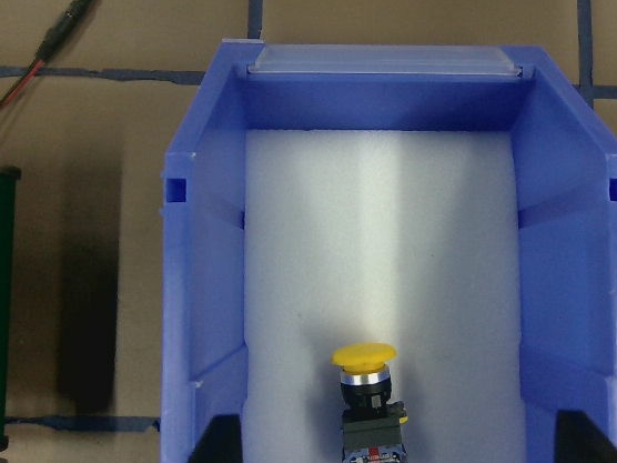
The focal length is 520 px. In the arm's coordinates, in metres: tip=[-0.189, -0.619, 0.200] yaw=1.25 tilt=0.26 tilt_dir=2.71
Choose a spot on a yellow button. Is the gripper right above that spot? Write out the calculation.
Yellow button: pixel (366, 358)
Where the gripper would land: (373, 376)
Offset right in the picture ≈ -0.003 m
Offset up in the picture ≈ 0.010 m
Picture right, in the arm's axes = (cos(yaw), sin(yaw)) = (cos(1.25), sin(1.25)) = (0.315, 0.949)
Picture up, in the arm's axes = (-sin(yaw), cos(yaw)) = (-0.949, 0.315)
Move = offset right × picture right + offset up × picture up = -0.003 × (0.315, 0.949) + 0.010 × (-0.949, 0.315) = (-0.010, 0.000) m
Target = tip + move = (-0.189, -0.619) + (-0.010, 0.000) = (-0.199, -0.619) m
Distance to move = √((-0.010)² + 0.000²) = 0.010 m
Lined up (within 0.02 m)? 0.010 < 0.02, so yes
